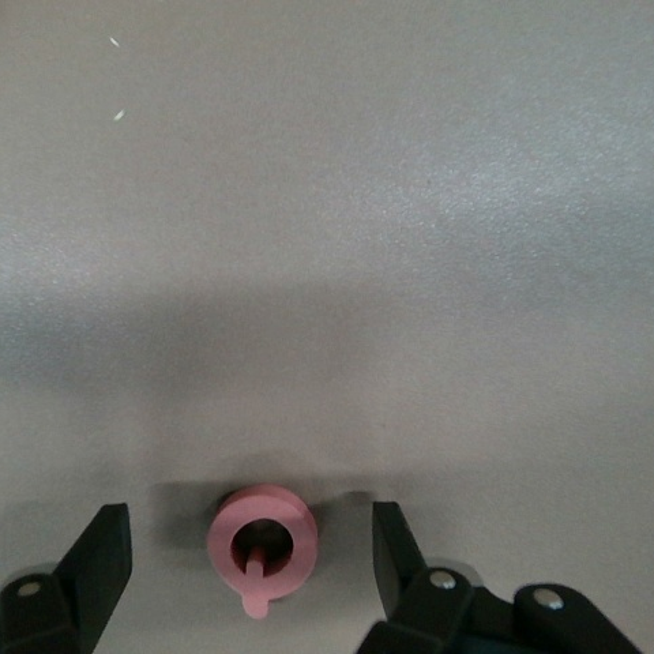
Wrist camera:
1. For the fingertips to meet the pink letter at 262,549, what sideways, vertical and forward/back shift is required?
Right by 0.4 cm, then down by 0.8 cm, then back by 0.2 cm.
